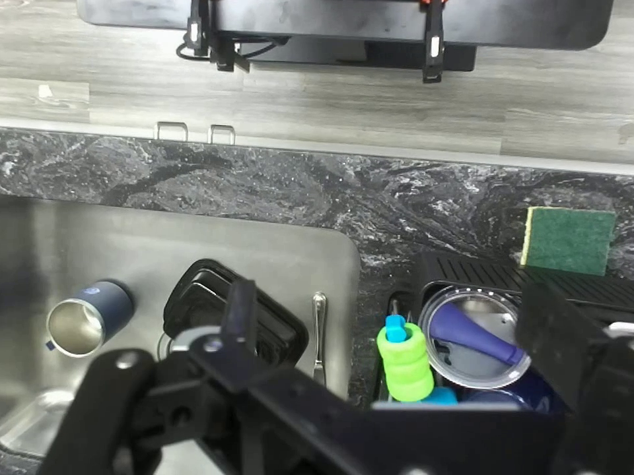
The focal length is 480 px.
1. How far does pixel (429, 262) sit from the sink at (176, 231)? (in centimeters)
41.7
2. Farther one, the counter at (407, 198) or the utensil at (319, 340)?
utensil
3. How far away from the viewer does the sink at (176, 231) sit? (in centimeters)
74.2
4. Please identify which of pixel (439, 183) and pixel (123, 74) is nearest the camera.
pixel (439, 183)
